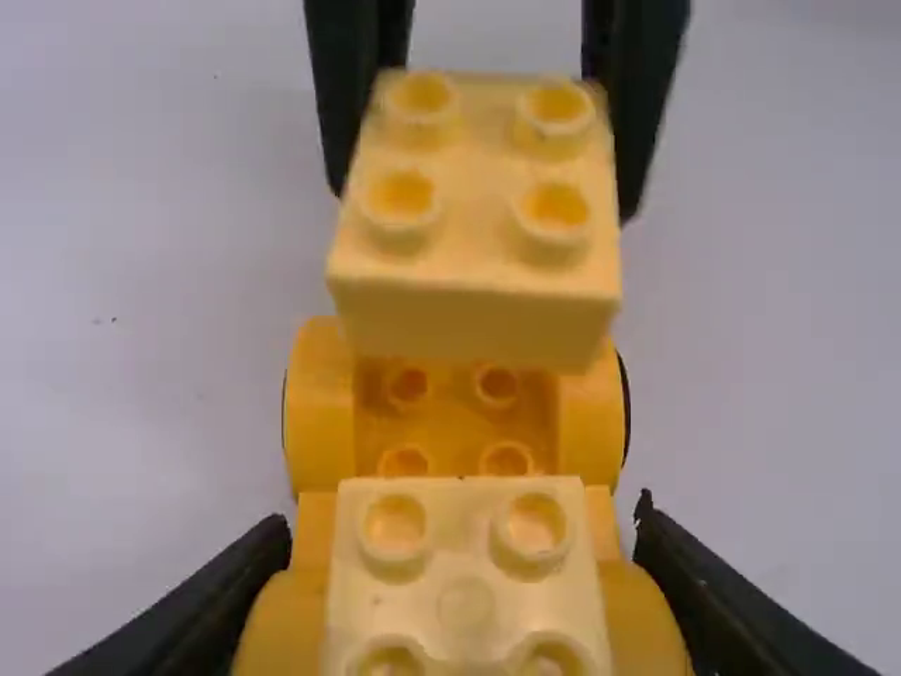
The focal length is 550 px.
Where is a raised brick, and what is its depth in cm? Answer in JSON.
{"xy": [476, 313], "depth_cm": 6.4}
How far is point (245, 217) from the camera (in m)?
0.16
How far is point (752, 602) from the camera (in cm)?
6.3
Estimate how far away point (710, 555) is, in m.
0.07
